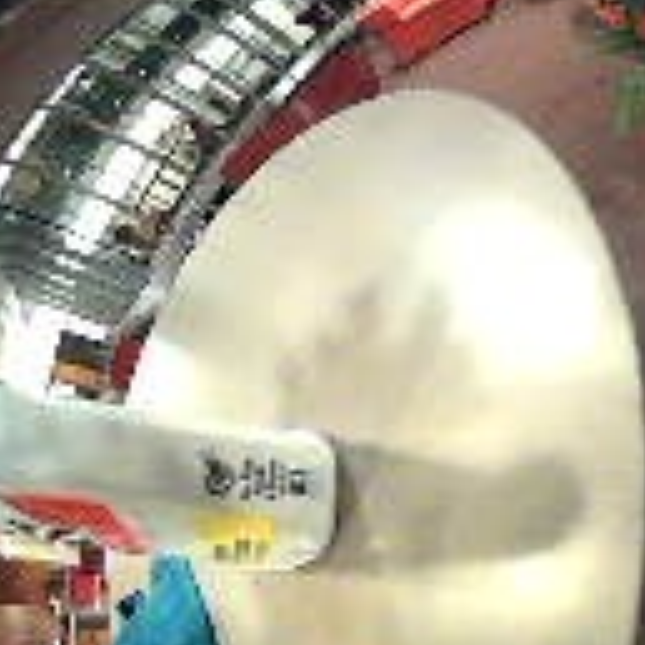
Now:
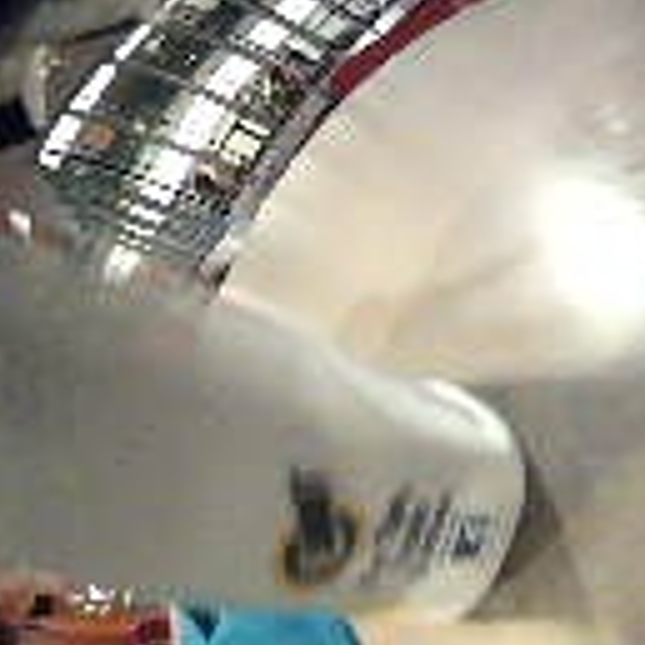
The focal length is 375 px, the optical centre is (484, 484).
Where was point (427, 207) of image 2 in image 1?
[225, 350]
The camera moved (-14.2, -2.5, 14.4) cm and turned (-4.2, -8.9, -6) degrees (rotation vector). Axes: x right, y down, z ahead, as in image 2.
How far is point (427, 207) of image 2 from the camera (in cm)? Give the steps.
In image 1: (225, 350)
Lens distortion: too large to triangulate
Estimated depth ≈ 15.9 cm
